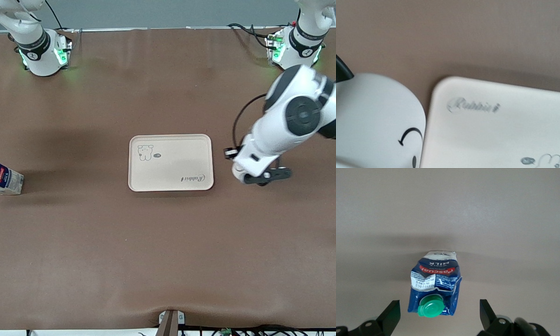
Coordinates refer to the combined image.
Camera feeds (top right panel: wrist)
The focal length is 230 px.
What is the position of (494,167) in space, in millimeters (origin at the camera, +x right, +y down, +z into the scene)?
(88, 155, 416)

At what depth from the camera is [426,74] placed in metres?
0.35

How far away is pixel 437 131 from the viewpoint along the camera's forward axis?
0.38 m

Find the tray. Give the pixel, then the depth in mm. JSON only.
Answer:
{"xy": [512, 134], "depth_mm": 402}

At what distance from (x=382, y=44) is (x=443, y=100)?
0.416ft

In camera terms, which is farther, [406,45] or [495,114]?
[495,114]

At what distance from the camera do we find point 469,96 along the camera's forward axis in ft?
1.22

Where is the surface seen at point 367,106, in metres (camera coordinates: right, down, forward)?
(-0.047, 0.013, 0.128)

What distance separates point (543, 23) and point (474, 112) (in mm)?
171

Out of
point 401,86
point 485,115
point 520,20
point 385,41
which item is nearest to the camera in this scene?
point 401,86

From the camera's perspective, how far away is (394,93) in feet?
0.49

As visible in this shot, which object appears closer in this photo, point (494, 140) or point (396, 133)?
point (396, 133)

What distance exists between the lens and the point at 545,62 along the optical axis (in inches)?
15.02

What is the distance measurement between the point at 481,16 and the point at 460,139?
20.1 centimetres

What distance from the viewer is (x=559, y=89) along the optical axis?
398 mm

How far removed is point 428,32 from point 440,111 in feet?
0.41

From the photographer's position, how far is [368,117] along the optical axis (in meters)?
0.12

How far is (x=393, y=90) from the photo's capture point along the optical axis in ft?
0.49

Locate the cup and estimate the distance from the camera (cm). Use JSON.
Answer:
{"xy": [366, 116], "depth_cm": 12.2}
